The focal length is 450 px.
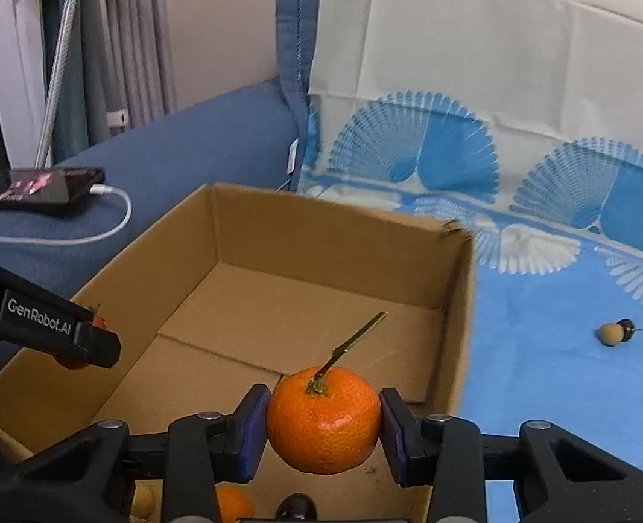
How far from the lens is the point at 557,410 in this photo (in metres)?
0.377

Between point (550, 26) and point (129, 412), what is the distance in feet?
2.324

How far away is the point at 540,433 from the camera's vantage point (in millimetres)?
83

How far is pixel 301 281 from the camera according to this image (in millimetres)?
499

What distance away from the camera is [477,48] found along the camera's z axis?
0.589 metres

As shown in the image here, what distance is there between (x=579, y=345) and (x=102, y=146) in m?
0.624

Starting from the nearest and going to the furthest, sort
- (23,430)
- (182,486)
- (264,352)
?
(182,486), (23,430), (264,352)

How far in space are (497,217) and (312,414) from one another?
24.03 inches

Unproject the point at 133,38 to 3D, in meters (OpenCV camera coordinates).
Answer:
(-0.431, -0.519, 0.887)

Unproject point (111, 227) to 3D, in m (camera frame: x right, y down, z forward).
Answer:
(-0.199, -0.034, 0.396)

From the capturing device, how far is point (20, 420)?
256 millimetres

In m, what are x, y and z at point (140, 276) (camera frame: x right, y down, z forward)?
(-0.165, 0.012, 0.390)

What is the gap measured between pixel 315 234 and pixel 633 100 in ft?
1.668

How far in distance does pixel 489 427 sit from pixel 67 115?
925 mm

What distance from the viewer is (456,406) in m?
0.231

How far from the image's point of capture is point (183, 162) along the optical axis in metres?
0.512

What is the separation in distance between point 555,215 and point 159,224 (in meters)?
0.552

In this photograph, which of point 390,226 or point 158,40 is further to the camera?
point 158,40

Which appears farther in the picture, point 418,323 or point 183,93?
point 183,93

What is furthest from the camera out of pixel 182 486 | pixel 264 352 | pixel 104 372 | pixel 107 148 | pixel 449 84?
pixel 449 84

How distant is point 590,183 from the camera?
58.1cm

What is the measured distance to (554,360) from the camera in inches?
17.01

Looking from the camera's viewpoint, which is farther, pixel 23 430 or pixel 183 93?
pixel 183 93
